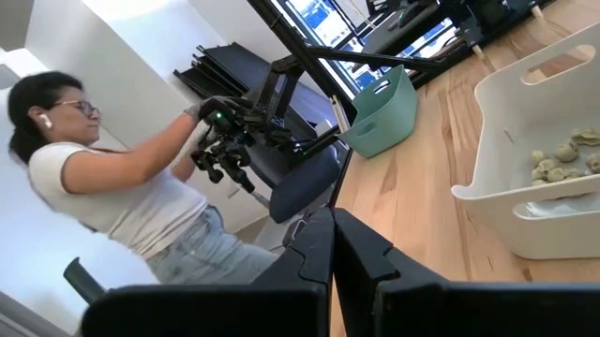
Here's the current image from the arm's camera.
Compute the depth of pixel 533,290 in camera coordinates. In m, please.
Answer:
0.035
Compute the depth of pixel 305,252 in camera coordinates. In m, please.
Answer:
0.071
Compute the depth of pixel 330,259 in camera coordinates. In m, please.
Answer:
0.069
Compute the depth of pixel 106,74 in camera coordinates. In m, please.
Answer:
2.935
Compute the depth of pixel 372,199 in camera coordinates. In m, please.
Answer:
0.480
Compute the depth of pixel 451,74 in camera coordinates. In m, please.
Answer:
0.628
